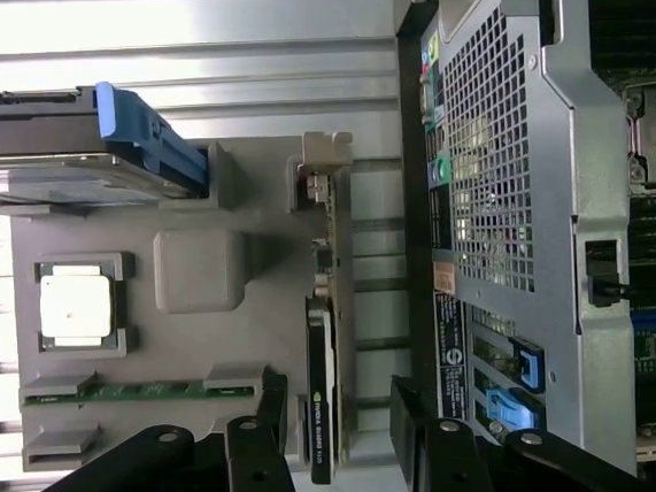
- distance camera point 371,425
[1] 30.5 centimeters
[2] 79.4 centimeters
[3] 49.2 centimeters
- 1
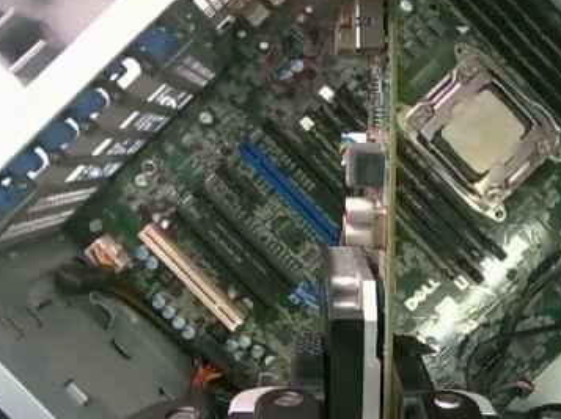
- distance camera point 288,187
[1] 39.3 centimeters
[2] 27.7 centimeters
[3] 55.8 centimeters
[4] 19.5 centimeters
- 1
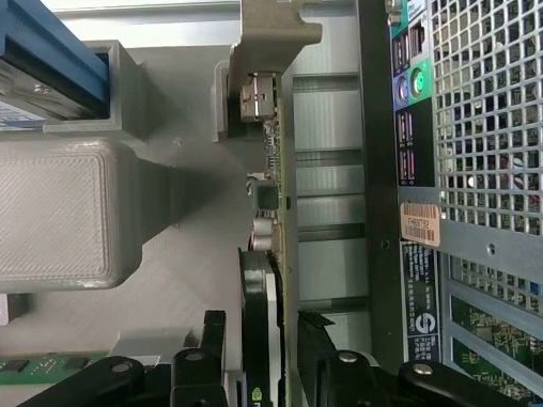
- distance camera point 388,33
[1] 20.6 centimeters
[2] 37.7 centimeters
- 1
